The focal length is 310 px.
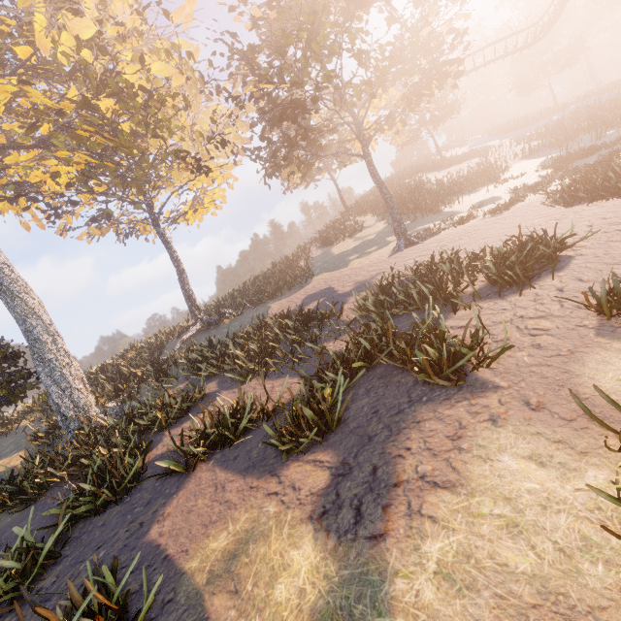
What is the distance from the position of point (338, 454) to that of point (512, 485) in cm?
271

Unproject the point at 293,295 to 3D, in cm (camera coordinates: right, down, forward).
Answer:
(-114, -101, 2088)

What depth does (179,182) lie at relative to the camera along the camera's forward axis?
20688 mm

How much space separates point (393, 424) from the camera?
5.80m

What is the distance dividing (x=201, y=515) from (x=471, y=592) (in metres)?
4.53

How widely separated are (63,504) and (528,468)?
354 inches

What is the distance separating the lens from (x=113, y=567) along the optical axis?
4.65 m

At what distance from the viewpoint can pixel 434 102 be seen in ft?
114

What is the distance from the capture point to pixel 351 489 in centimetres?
483

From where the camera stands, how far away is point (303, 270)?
24.7m

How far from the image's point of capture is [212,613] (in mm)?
3947

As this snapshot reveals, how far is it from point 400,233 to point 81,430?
766 inches

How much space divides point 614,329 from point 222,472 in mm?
8449

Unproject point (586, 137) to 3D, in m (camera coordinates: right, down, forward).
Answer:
(22.75, -14.28, 25.59)

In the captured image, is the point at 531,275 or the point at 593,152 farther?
the point at 593,152

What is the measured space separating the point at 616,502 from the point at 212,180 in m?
27.4

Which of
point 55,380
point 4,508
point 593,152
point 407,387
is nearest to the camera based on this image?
point 407,387

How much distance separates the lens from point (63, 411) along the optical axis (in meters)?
11.7

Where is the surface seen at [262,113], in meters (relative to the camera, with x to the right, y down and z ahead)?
(-2.68, -11.00, 17.30)

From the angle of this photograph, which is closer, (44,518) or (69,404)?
(44,518)

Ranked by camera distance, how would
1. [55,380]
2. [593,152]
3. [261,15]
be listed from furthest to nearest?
[593,152] → [261,15] → [55,380]

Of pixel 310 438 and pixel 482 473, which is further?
pixel 310 438

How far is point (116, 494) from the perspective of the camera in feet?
23.8
